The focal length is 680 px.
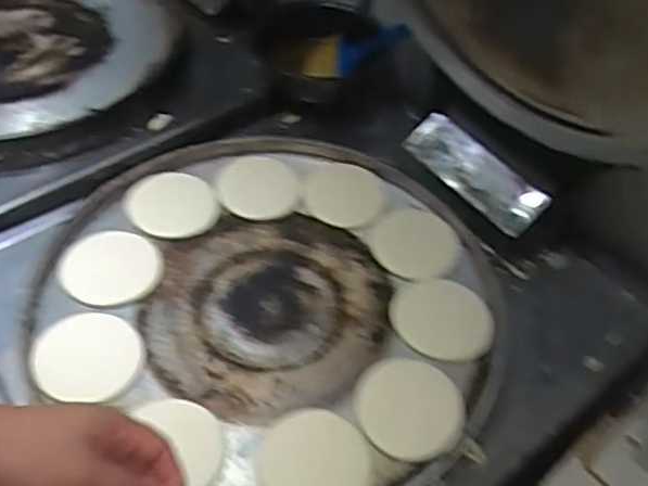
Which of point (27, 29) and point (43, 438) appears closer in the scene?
point (43, 438)

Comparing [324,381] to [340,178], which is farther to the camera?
[340,178]

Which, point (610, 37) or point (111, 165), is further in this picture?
point (111, 165)

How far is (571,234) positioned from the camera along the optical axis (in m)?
0.85

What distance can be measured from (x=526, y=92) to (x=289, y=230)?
12.66 inches

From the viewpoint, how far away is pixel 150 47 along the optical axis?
1044 mm

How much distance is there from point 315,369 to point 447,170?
0.34 metres

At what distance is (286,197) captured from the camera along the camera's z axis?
85.4 cm

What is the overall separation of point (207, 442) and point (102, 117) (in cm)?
49.2

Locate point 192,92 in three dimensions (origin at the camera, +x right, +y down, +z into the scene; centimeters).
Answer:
(-19.5, -22.4, 101.4)

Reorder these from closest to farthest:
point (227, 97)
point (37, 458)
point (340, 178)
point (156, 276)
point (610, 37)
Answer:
point (37, 458) → point (610, 37) → point (156, 276) → point (340, 178) → point (227, 97)

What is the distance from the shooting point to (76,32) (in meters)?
1.05

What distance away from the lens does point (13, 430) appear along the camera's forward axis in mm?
435

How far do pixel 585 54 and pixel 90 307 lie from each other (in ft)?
1.94

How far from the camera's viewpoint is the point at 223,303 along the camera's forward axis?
777 mm

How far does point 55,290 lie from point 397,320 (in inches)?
15.22

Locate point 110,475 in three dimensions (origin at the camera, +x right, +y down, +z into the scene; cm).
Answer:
(-13.9, 15.2, 44.6)

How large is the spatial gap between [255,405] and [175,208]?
0.27 meters

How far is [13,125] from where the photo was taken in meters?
0.93

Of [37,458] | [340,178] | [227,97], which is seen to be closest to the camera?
[37,458]

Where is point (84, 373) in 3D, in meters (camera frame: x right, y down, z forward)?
(-0.244, 0.133, 0.695)

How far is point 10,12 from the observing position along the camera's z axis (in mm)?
1079

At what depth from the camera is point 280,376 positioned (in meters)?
0.72
